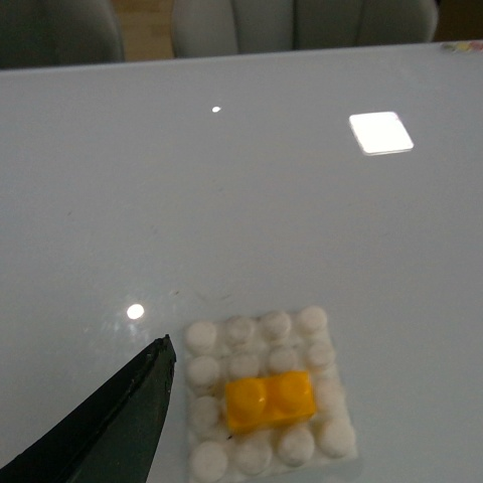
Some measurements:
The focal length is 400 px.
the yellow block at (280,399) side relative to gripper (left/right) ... left
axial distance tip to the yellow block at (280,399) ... 4.2 inches
